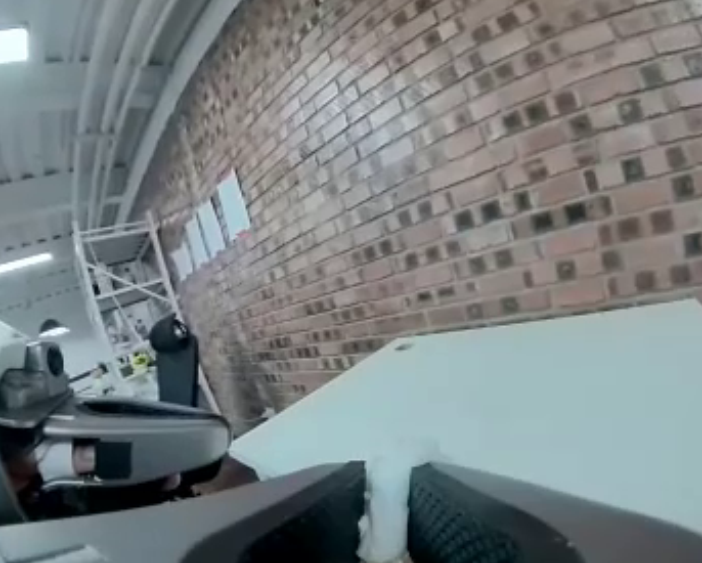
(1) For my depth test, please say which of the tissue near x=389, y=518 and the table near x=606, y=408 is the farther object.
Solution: The table.
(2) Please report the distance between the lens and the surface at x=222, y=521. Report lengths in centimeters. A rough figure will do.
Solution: 6 centimeters.
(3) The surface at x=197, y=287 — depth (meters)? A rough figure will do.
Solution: 2.00 meters.
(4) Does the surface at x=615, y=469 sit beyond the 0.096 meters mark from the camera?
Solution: Yes.
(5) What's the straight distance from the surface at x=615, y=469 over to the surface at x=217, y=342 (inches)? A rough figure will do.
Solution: 83 inches.
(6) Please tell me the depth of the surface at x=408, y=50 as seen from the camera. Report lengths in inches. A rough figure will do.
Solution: 29 inches.
